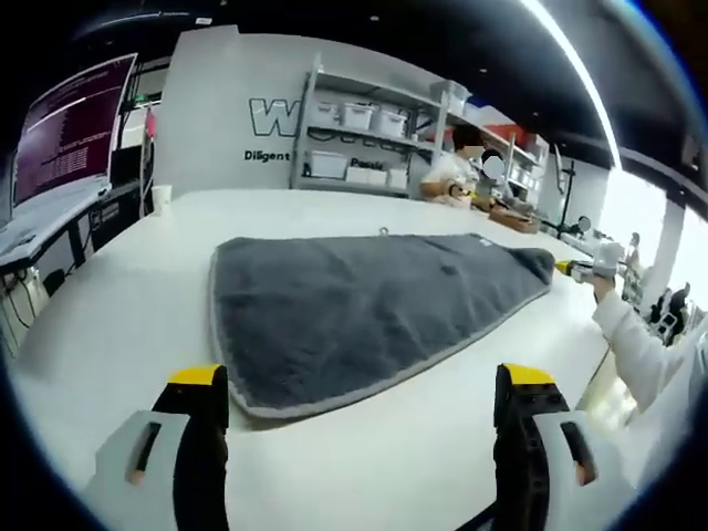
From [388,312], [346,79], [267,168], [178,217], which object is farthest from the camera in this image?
[267,168]

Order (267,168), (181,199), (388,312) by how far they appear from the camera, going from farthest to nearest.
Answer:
(267,168) > (181,199) > (388,312)

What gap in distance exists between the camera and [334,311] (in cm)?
24.7

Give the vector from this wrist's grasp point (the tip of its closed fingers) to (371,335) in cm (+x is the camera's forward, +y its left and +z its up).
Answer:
(9.6, -1.4, -1.8)

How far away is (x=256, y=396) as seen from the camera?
0.13m

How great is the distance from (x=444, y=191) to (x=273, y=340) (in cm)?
154.3

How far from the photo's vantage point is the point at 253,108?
6.597ft

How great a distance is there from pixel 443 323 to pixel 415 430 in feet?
0.46

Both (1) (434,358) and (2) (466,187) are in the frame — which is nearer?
(1) (434,358)

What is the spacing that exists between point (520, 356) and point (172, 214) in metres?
0.85

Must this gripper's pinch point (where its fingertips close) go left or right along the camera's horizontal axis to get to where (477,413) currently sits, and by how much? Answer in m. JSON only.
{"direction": "right", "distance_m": 0.101}

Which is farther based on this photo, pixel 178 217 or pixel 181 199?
pixel 181 199

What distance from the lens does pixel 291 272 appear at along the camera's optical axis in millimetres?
308

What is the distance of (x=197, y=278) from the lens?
267mm

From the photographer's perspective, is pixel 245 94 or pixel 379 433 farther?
pixel 245 94

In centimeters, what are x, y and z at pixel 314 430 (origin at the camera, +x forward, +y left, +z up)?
(12.8, 3.0, -11.2)

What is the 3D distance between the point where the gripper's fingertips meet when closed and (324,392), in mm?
55

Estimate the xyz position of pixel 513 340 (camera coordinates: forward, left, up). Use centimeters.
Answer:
(24.1, -19.8, -9.6)

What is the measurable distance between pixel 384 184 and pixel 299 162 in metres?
1.06

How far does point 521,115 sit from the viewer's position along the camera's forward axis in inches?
121.09

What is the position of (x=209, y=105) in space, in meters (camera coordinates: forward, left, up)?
(1.732, 1.645, 1.761)

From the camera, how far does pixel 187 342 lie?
0.17 metres

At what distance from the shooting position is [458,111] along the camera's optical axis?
229.8cm

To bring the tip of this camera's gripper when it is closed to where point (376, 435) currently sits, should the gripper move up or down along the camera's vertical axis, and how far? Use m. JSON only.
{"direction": "down", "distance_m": 0.067}

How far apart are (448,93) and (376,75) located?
950 mm

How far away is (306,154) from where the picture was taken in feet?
7.68

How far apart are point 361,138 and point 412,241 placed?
2.62m
